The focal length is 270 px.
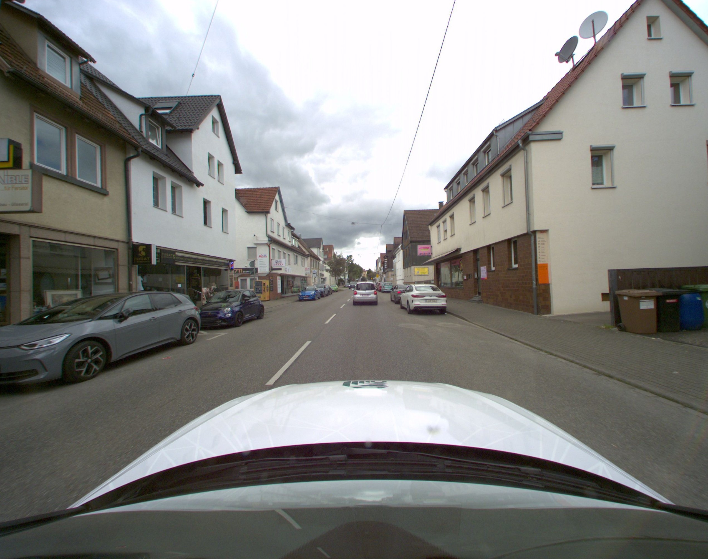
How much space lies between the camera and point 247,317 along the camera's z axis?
453 inches

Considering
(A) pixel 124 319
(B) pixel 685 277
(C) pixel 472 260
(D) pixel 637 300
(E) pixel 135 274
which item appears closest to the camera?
(A) pixel 124 319

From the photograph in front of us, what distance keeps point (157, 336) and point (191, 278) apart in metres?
12.6

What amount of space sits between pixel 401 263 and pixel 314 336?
42086 mm

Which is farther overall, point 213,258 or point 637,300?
point 213,258

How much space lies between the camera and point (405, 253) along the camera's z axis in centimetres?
4185

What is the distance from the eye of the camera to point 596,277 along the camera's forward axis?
382 inches

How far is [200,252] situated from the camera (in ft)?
49.8

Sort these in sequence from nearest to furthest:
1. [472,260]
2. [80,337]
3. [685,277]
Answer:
[80,337], [685,277], [472,260]

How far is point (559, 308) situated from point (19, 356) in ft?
45.9

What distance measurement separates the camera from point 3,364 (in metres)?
4.26

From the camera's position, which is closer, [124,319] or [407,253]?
[124,319]

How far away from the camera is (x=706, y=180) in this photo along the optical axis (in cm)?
964

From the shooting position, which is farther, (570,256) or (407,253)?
(407,253)

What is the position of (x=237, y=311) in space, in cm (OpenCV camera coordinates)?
(-455, 123, 1068)

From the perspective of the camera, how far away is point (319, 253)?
55684 millimetres

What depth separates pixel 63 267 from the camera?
9.59 m

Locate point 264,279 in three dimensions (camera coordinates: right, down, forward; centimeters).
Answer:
(-854, -5, 2625)

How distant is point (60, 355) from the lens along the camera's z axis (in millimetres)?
4589

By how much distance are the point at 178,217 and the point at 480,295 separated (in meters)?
16.4

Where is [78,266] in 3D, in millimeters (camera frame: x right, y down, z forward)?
(-9769, -471, 9859)

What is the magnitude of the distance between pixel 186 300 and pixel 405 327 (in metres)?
6.76

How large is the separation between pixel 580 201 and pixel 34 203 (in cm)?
1652
